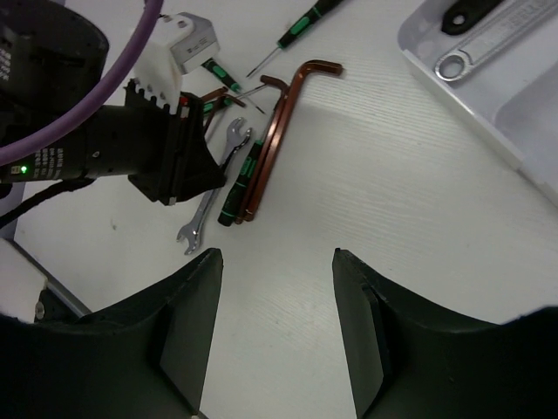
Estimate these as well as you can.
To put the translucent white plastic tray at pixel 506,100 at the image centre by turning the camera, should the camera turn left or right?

right

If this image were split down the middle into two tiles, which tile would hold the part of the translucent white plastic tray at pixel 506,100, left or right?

right

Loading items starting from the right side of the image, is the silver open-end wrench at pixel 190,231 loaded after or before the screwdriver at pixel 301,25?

after

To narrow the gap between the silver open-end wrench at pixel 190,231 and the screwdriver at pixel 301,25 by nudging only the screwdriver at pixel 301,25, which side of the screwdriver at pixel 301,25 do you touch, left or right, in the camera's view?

right

